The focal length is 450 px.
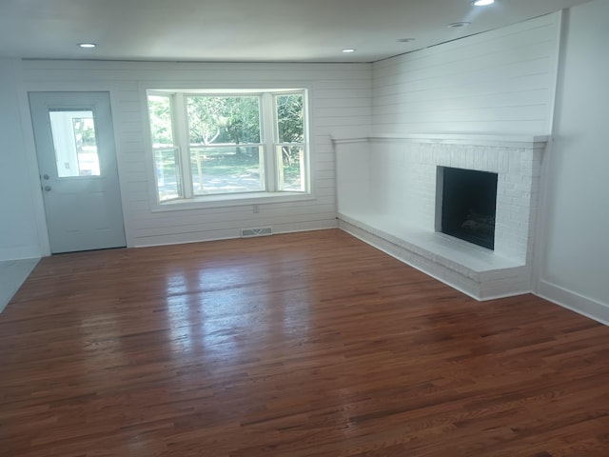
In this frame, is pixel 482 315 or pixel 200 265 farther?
pixel 200 265

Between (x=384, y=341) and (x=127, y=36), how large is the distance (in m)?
3.47

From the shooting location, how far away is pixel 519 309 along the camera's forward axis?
3742 millimetres

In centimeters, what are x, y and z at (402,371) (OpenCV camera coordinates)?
(61, 90, 286)

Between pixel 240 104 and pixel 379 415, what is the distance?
5.29m

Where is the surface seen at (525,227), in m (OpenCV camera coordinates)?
(1.95, -0.01, 4.01)

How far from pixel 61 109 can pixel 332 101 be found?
3.59m

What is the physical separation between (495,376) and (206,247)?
4.21 meters

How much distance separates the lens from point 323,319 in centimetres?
367

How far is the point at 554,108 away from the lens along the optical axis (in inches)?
146

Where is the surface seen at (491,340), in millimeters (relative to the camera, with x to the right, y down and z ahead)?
(1333, 797, 3236)

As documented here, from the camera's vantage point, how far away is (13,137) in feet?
18.0

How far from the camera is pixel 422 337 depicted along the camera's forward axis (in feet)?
10.9

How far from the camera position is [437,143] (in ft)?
16.8

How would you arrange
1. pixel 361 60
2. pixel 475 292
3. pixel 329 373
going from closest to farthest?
pixel 329 373 → pixel 475 292 → pixel 361 60

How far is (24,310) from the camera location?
4.05m

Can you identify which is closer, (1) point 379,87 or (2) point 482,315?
(2) point 482,315

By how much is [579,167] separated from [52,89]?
5.71 m

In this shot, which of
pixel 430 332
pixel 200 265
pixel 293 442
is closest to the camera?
pixel 293 442

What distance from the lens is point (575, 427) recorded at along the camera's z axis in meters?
2.28

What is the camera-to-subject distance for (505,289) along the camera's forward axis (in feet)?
13.2

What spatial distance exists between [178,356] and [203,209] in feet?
11.3

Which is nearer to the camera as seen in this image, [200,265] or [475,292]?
[475,292]
